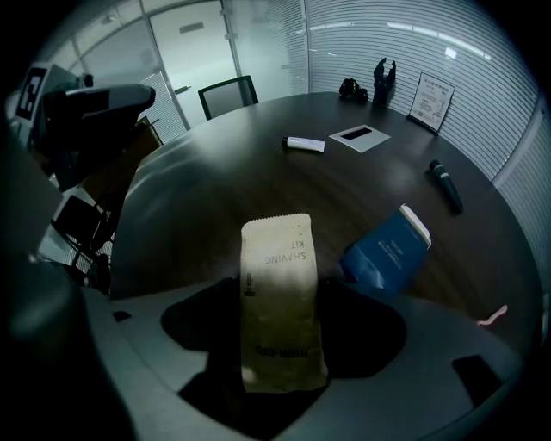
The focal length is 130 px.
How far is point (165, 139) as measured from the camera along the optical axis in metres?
1.304

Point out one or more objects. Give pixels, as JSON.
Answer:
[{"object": "flat grey card", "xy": [360, 133]}, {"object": "small white tube", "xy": [305, 144]}, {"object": "dark table", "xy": [214, 180]}, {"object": "blue packet", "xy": [386, 250]}, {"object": "black pen-like stick", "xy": [446, 185]}]

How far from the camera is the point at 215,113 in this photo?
85.1cm

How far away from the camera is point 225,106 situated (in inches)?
33.31
